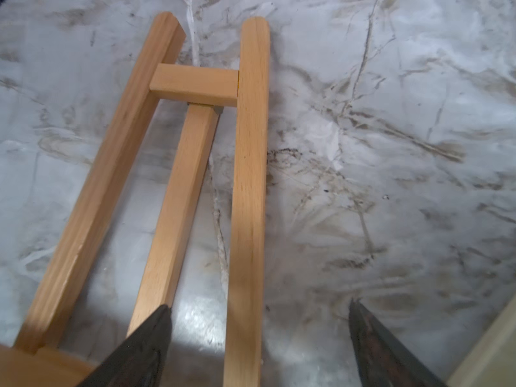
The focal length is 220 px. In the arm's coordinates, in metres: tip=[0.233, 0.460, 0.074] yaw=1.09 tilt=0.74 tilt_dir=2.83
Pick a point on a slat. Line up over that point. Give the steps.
Slat: pixel (62, 282)
Going straight down, the gripper lands at: (273, 296)
Error right in the picture ≈ -0.130 m
Error up in the picture ≈ 0.007 m
Picture right, in the arm's axes = (cos(yaw), sin(yaw)) = (cos(1.09), sin(1.09)) = (0.462, 0.887)
Picture up, in the arm's axes = (-sin(yaw), cos(yaw)) = (-0.887, 0.462)
Move = error right × picture right + error up × picture up = -0.130 × (0.462, 0.887) + 0.007 × (-0.887, 0.462) = (-0.066, -0.112) m
New position = tip + move = (0.233, 0.460) + (-0.066, -0.112) = (0.167, 0.348) m
Length of the move = √((-0.066)² + (-0.112)²) = 0.130 m
Already lined up (within 0.02 m)? 0.130 ≥ 0.02, so no
